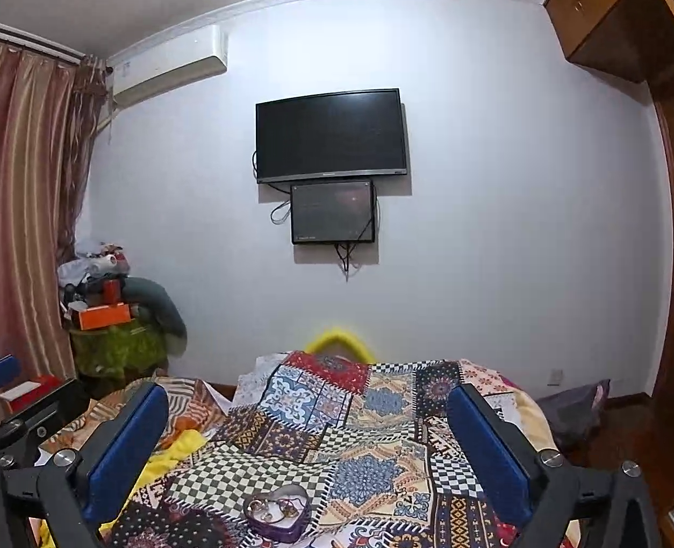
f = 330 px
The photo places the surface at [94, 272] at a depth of 146 cm.
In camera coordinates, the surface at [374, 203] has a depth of 150 cm.
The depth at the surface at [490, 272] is 150 cm.
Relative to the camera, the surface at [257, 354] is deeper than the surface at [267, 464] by 120 cm.
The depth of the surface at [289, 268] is 166 cm.
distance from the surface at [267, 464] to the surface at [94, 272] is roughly 156 cm
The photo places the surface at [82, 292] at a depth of 143 cm.
